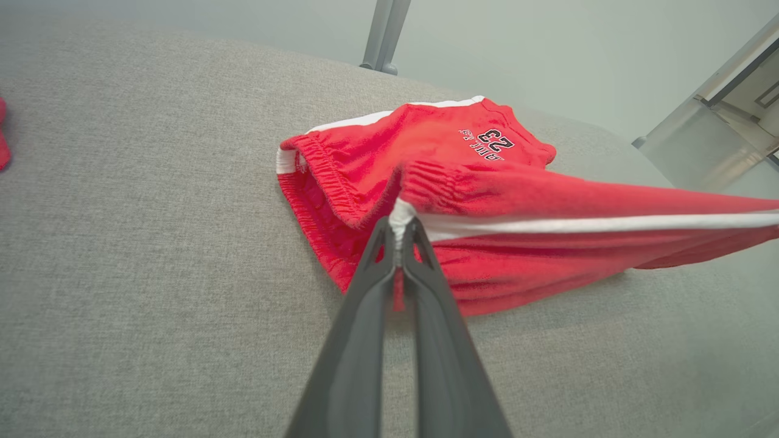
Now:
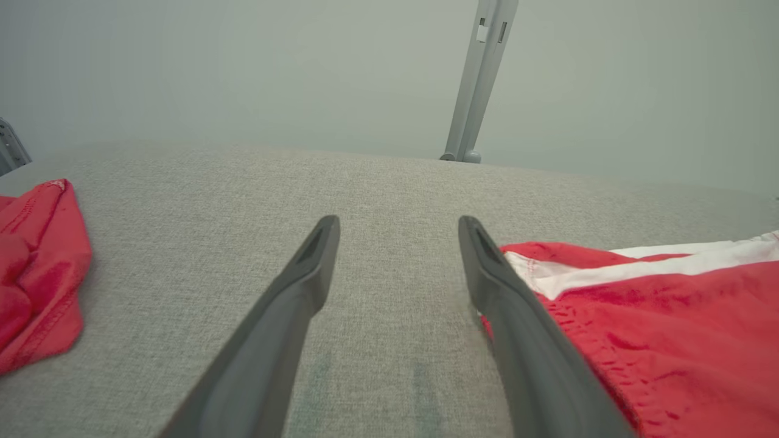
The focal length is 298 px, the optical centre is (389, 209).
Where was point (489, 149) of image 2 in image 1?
[403, 65]
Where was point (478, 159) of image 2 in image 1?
[395, 72]
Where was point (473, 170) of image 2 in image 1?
[369, 75]
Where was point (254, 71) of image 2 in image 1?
out of view
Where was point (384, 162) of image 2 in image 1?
[287, 56]
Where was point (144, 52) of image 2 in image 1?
out of view
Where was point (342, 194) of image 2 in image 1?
[241, 77]
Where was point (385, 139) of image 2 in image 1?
[302, 39]
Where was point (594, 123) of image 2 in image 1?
[497, 53]
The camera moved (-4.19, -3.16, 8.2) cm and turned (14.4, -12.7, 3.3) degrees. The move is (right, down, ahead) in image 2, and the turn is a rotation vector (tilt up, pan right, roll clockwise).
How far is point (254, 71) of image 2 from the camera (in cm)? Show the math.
Match in image 1: out of view, so can't triangulate
Estimated depth ~ 55.9 cm
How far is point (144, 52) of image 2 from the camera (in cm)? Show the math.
Match in image 1: out of view, so can't triangulate
Estimated depth ~ 53.1 cm
